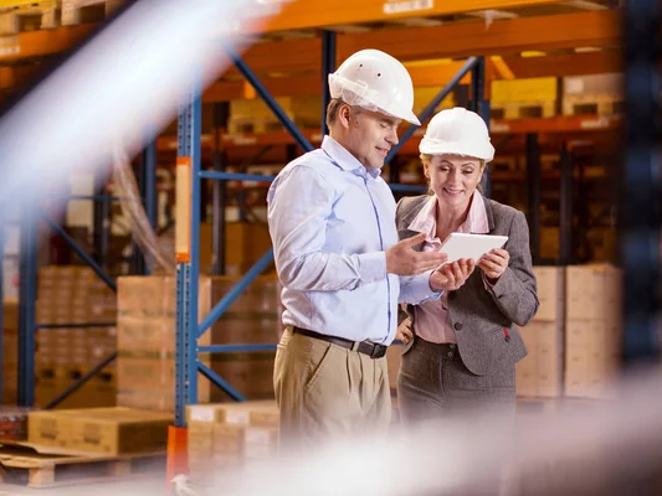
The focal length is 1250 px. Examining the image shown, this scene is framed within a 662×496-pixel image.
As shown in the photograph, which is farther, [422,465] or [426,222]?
[426,222]

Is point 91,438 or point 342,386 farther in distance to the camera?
point 91,438

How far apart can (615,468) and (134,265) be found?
958 cm

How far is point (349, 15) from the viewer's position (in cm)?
777

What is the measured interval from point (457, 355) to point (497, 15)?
4480mm

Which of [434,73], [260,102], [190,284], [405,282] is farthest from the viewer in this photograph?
[260,102]

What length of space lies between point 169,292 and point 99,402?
3.03m

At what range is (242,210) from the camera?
1754 cm

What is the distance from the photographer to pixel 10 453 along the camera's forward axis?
27.3 feet

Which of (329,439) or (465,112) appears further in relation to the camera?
(465,112)

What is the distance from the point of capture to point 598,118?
11.2m

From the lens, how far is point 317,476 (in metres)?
3.56

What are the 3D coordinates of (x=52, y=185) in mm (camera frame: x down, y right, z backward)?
(-571, -2533, -11392)

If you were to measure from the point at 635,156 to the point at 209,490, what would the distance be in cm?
597

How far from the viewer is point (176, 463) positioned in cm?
778

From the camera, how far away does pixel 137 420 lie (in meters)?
8.34

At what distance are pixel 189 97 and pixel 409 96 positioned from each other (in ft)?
13.4

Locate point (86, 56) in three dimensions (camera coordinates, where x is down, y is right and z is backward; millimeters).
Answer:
(-310, -396, -2022)

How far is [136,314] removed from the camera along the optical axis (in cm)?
885

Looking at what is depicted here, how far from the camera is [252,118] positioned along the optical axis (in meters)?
13.5

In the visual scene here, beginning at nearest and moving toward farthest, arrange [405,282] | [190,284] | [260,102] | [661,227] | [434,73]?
[661,227] < [405,282] < [190,284] < [434,73] < [260,102]

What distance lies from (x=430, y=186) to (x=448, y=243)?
625 mm

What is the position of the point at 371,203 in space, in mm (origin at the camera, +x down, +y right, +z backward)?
(-131, 122, -3724)
